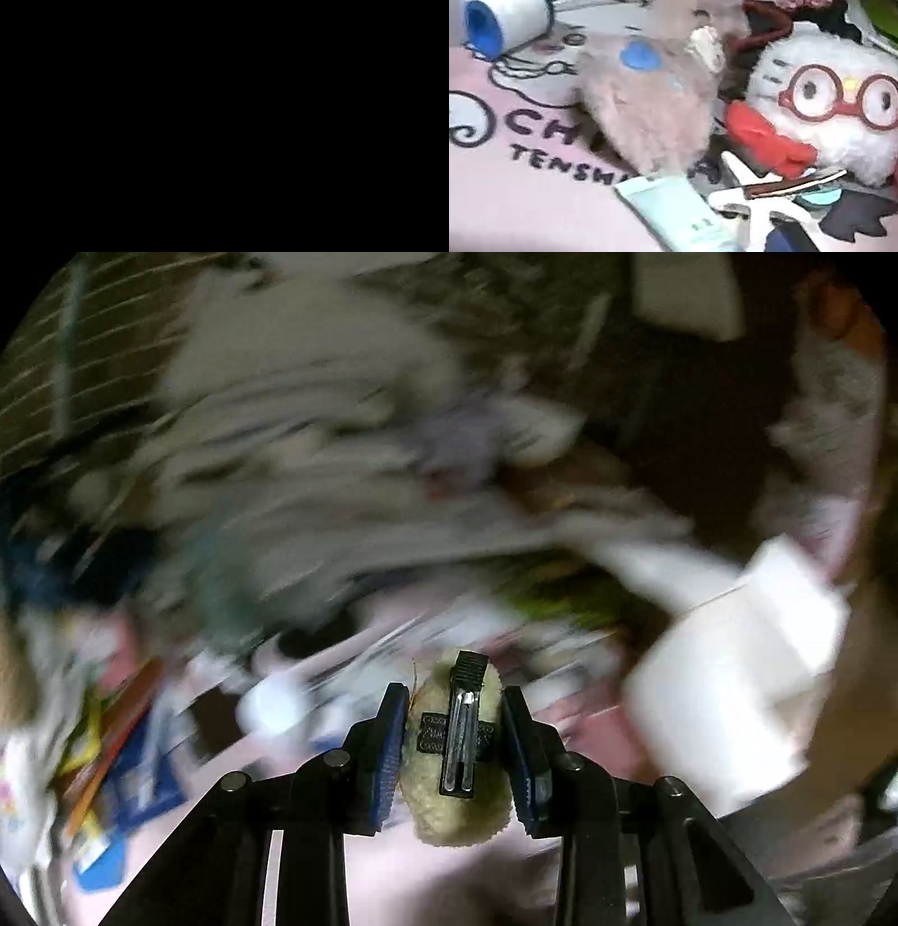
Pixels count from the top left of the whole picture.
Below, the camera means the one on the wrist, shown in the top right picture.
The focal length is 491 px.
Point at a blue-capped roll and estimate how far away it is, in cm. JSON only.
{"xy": [510, 17], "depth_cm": 22.0}
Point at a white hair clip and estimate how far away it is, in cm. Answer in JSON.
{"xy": [750, 193], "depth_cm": 15.5}
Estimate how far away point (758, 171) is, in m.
0.171
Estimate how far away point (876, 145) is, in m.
0.156
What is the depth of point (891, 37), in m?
0.269
